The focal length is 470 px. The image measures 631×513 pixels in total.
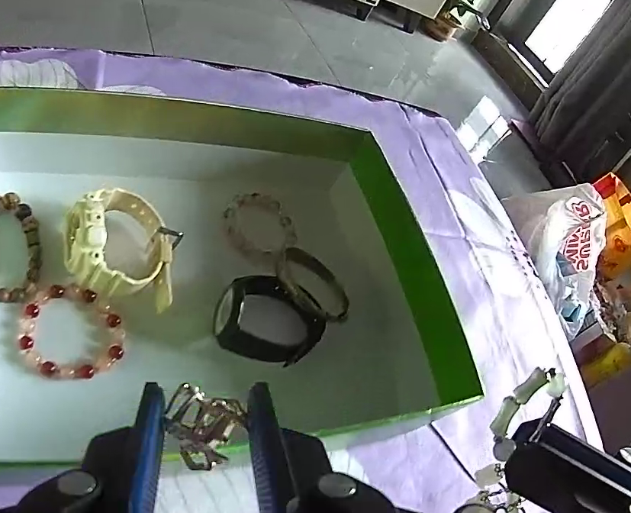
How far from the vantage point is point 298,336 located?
0.970ft

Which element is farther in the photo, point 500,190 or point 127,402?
point 500,190

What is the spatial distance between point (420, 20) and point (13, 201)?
93.94 inches

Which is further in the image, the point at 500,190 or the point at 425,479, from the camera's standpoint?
the point at 500,190

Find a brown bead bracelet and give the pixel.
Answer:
[1, 253]

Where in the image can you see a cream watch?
[116, 245]

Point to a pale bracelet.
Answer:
(259, 221)

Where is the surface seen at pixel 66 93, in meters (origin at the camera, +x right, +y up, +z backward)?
(-0.137, 0.096, -0.229)

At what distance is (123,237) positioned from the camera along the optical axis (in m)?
0.276

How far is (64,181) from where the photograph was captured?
275 millimetres

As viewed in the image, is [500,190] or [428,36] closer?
[500,190]

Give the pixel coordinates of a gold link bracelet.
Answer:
(199, 428)

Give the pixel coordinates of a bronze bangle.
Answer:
(314, 281)

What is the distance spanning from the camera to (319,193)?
0.382m

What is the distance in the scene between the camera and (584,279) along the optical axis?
3.422ft

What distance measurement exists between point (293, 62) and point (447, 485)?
140.1cm

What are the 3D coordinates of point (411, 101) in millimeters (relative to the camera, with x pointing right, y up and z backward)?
(385, 579, -1702)

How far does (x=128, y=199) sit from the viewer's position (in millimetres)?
266

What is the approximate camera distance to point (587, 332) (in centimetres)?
108.1

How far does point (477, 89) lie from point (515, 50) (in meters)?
0.814

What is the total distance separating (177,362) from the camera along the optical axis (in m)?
0.247

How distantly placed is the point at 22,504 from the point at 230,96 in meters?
0.406

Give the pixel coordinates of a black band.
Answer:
(263,321)
